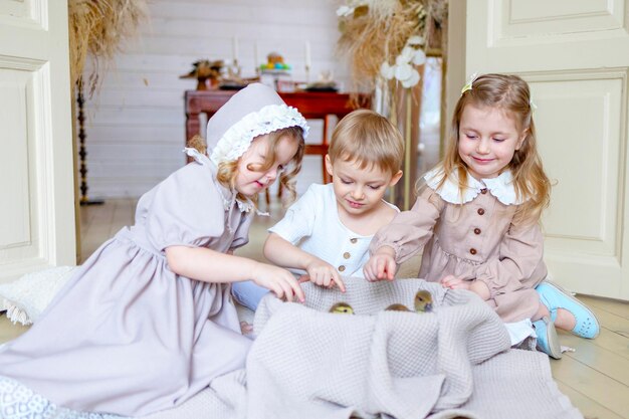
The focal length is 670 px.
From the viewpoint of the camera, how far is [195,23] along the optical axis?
5562 mm

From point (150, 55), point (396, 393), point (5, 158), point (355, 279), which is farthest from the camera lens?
point (150, 55)

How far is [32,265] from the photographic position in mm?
2094

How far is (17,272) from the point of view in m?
2.04

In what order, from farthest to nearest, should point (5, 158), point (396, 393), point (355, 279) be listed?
point (5, 158) → point (355, 279) → point (396, 393)

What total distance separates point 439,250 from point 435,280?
0.09m

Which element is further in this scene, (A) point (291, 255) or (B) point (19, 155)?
(B) point (19, 155)

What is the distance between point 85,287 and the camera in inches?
56.0

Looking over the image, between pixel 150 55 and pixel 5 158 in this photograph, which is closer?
pixel 5 158

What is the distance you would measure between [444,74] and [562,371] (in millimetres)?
2268

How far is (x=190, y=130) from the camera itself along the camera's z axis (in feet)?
13.1

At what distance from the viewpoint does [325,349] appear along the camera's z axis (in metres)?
1.26

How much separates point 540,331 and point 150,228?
97cm

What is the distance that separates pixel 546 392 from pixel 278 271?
0.57m

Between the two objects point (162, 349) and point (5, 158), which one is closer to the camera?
point (162, 349)

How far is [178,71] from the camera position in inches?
219

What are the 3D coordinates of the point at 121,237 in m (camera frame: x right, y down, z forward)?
(-0.44, 0.06, 1.53)

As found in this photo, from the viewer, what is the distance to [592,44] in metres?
2.16

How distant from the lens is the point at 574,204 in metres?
2.25

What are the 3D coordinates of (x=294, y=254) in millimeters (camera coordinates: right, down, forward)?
(-49, 114, 1698)

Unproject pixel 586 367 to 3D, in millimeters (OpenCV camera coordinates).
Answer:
(629, 365, 1562)

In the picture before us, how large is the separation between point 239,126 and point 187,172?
0.15 m

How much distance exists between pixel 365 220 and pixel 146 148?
4097 mm
